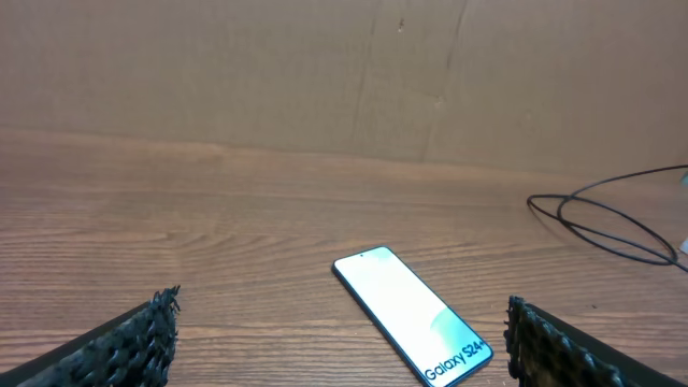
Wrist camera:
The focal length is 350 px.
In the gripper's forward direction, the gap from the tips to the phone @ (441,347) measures 5.4 in.
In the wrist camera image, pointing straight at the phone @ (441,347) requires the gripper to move down.
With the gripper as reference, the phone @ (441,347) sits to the right.
